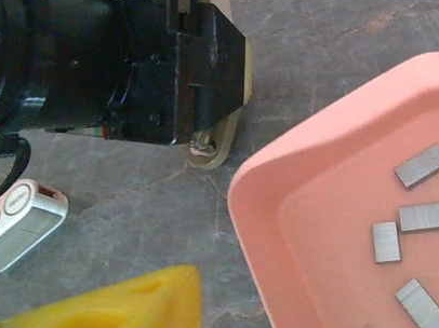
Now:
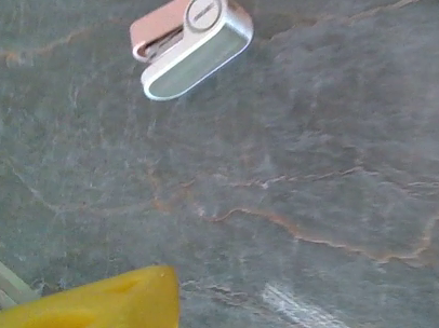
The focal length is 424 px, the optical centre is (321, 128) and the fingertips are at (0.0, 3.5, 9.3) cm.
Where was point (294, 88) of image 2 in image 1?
[93, 252]
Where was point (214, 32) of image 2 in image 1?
[23, 214]
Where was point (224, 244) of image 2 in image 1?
out of view
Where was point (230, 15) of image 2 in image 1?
[39, 198]
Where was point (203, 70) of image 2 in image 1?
[21, 246]
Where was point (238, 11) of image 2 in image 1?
[55, 194]
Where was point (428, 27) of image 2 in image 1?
[189, 192]
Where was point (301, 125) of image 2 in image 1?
[95, 283]
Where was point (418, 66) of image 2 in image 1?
[181, 222]
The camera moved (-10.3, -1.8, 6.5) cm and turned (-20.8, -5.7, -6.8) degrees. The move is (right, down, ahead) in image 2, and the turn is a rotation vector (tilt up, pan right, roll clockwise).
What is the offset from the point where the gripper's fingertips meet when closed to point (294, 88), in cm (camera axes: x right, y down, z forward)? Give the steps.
Same point in image 1: (93, 252)
Lens distortion: small
Corrected for the turn = (93, 252) rotated by (20.8, 5.7, 6.8) degrees = (147, 70)
Parallax in x = 147 − 294 = -147 px
Pixels from centre = 147 − 321 = -174 px
Depth = (focal length × move right − pixels from centre × move ahead) / parallax = (424 × (-10.3) − (-174) × 6.5) / (-147) = (-4367.2 − (-1131)) / (-147) = -3236.2 / (-147) = 22.0 cm
Right of the camera = (x − centre x) × depth / focal length = (294 − 321) × 22.0 / 424 = -1.4 cm
Down from the camera = (y − centre y) × depth / focal length = (88 − 128) × 22.0 / 424 = -2.1 cm
Offset = (right, down, depth) − fingertips = (-1.4, -2.1, 22.0) − (0.0, 3.5, 9.3) = (-1.4, -5.6, 12.7) cm
Between the fingers? no
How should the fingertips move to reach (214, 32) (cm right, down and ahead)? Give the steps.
Same point in image 1: (23, 214)
Lens distortion: small
Corrected for the turn = (23, 214) rotated by (20.8, 5.7, 6.8) degrees = (82, 26)
Parallax in x = 82 − 214 = -132 px
Pixels from centre = 82 − 321 = -239 px
Depth = (focal length × move right − pixels from centre × move ahead) / parallax = (424 × (-10.3) − (-239) × 6.5) / (-132) = (-4367.2 − (-1553.5)) / (-132) = -2813.7 / (-132) = 21.3 cm
Right of the camera = (x − centre x) × depth / focal length = (214 − 321) × 21.3 / 424 = -5.4 cm
Down from the camera = (y − centre y) × depth / focal length = (32 − 128) × 21.3 / 424 = -4.8 cm
Offset = (right, down, depth) − fingertips = (-5.4, -4.8, 21.3) − (0.0, 3.5, 9.3) = (-5.4, -8.3, 12.0) cm
Between the fingers? no
